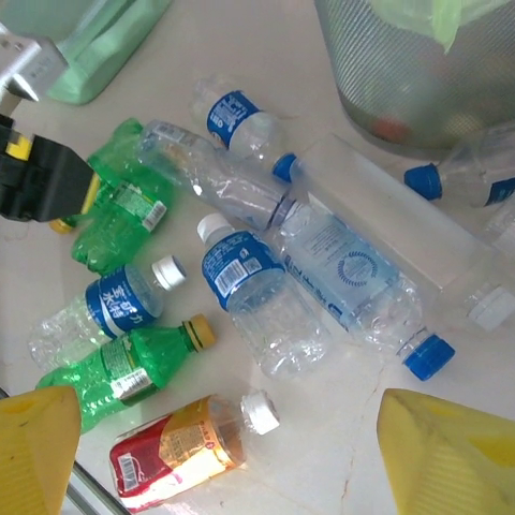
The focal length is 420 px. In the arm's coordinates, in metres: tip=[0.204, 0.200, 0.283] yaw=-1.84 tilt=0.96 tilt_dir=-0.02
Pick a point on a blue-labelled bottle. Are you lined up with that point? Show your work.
Blue-labelled bottle: pixel (123, 300)
Spot straight below the gripper: (343, 444)
Error right in the image: about -0.173 m
Error up in the image: about 0.116 m
Image right, in the arm's axes = (cos(yaw), sin(yaw)) = (cos(-1.84), sin(-1.84)) = (-0.266, -0.964)
Image up, in the arm's axes = (-sin(yaw), cos(yaw)) = (0.964, -0.266)
Move = error right * image right + error up * image up = -0.173 * (-0.266, -0.964) + 0.116 * (0.964, -0.266) = (0.158, 0.136) m
Target = tip + move = (0.204, 0.200) + (0.158, 0.136) = (0.362, 0.336) m
Length of the move = sqrt(0.158^2 + 0.136^2) = 0.208 m
Lined up (within 0.02 m)? 0.208 >= 0.02, so no
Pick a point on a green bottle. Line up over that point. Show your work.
Green bottle: pixel (131, 367)
Spot straight below the gripper: (343, 444)
Error right in the image: about -0.160 m
Error up in the image: about 0.058 m
Image right, in the arm's axes = (cos(yaw), sin(yaw)) = (cos(-1.84), sin(-1.84)) = (-0.266, -0.964)
Image up, in the arm's axes = (-sin(yaw), cos(yaw)) = (0.964, -0.266)
Move = error right * image right + error up * image up = -0.160 * (-0.266, -0.964) + 0.058 * (0.964, -0.266) = (0.098, 0.139) m
Target = tip + move = (0.204, 0.200) + (0.098, 0.139) = (0.302, 0.339) m
Length of the move = sqrt(0.098^2 + 0.139^2) = 0.170 m
Lined up already (within 0.02 m)? 0.170 >= 0.02, so no
